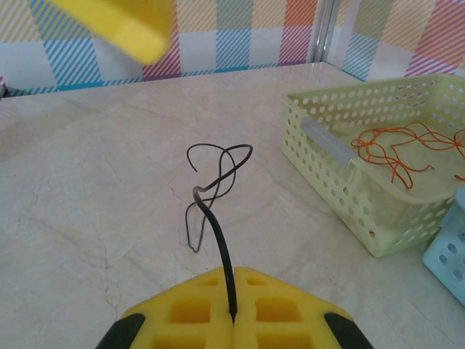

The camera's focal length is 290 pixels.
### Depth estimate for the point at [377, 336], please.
Approximately 21.3 cm.

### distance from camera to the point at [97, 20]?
Roughly 12.3 cm.

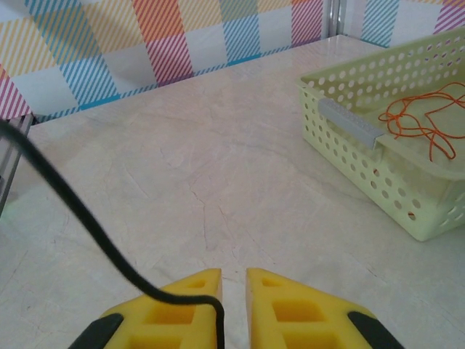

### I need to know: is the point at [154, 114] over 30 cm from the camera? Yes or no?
Yes.

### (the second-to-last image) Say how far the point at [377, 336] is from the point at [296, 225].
Approximately 11.7 cm.

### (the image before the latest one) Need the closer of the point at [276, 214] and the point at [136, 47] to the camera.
The point at [136, 47], I think.

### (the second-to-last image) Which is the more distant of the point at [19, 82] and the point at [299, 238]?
I think the point at [19, 82].

